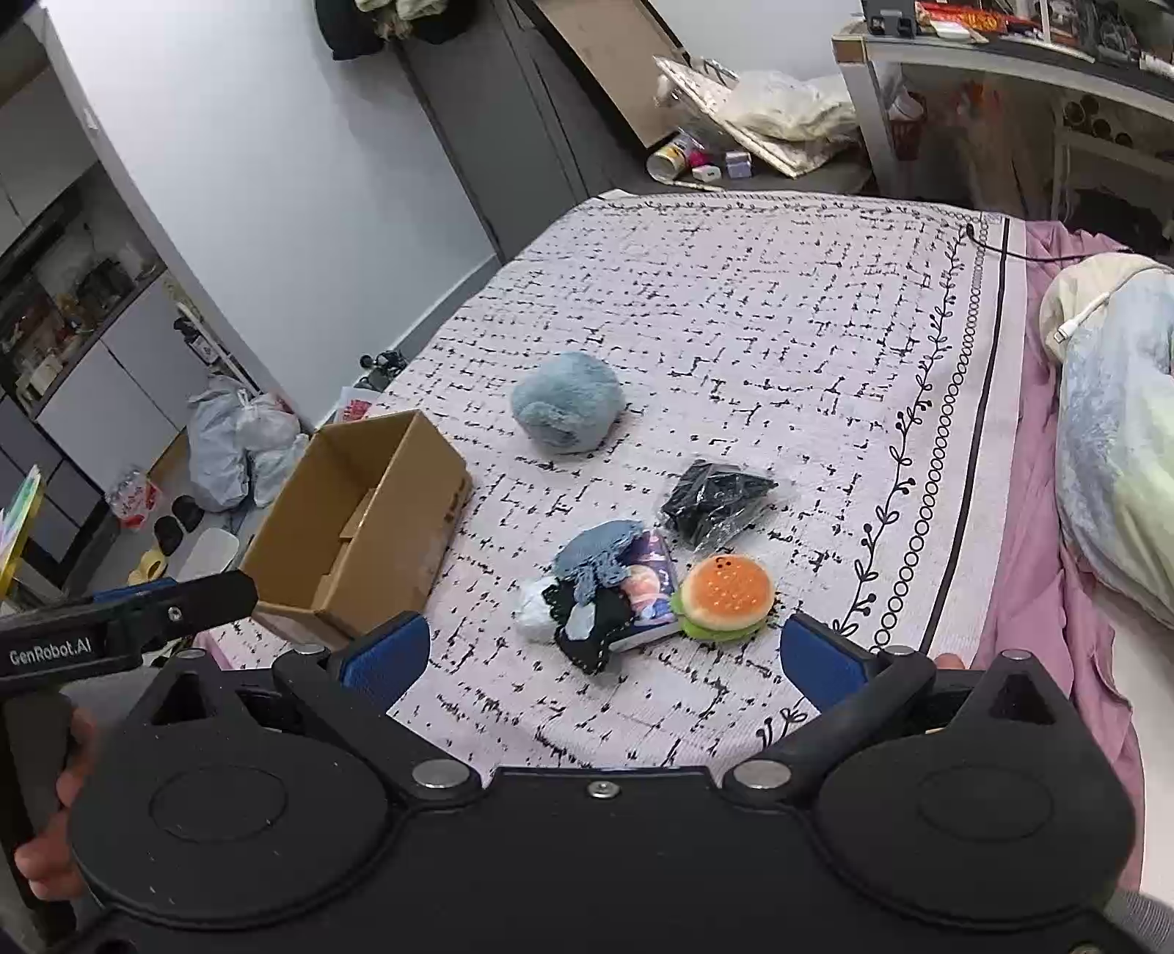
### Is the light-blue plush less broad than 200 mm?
Yes

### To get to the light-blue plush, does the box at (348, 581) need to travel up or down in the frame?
Up

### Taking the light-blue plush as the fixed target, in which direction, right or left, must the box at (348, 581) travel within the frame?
Right

